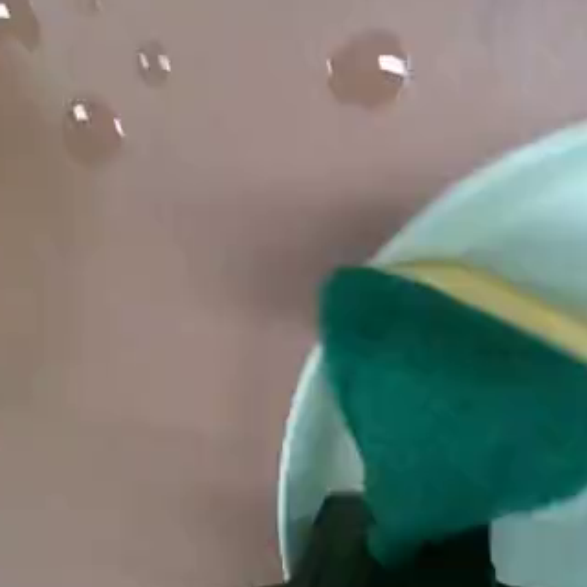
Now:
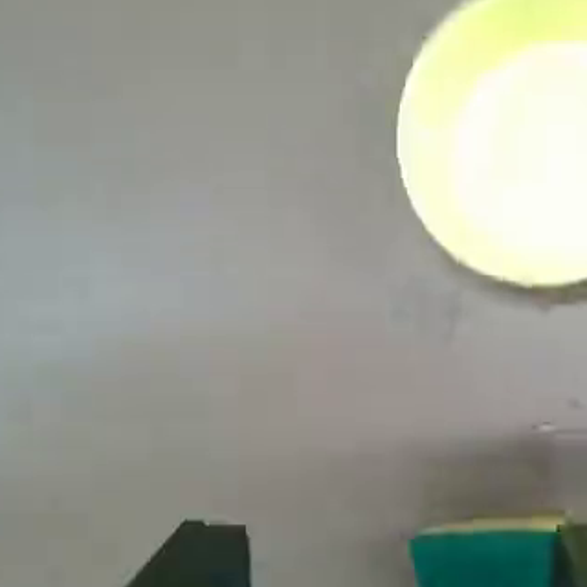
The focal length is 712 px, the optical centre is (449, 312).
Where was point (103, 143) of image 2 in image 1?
out of view
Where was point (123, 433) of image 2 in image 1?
out of view
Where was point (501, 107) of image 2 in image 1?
out of view
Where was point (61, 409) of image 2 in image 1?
out of view
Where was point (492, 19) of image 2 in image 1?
out of view
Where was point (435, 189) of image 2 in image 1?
out of view
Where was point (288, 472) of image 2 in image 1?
out of view
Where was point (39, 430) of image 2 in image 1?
out of view
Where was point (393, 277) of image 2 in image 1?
out of view
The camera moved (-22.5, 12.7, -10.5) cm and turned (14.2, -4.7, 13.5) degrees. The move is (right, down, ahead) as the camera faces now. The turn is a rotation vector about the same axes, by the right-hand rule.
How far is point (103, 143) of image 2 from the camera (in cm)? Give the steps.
In image 1: out of view, so can't triangulate
Depth ~ 38.3 cm
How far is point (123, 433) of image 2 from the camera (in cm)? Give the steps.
In image 1: out of view, so can't triangulate
Depth ~ 38.2 cm
